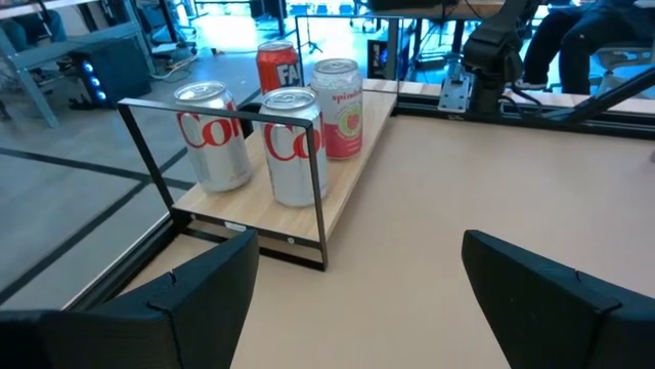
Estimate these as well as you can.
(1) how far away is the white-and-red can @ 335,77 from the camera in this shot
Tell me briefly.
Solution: 39.5 centimeters or so.
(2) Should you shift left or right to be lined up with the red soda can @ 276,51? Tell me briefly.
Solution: Going by the photo, left.
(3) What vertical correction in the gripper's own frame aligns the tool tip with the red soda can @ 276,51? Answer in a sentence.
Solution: The gripper should go 7.7 centimeters up.
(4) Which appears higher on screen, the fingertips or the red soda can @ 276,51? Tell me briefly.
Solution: The red soda can @ 276,51 is higher in the photo.
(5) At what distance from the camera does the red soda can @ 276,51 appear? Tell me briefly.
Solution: 48.0 centimeters, roughly.
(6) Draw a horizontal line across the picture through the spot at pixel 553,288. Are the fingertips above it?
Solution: Yes.
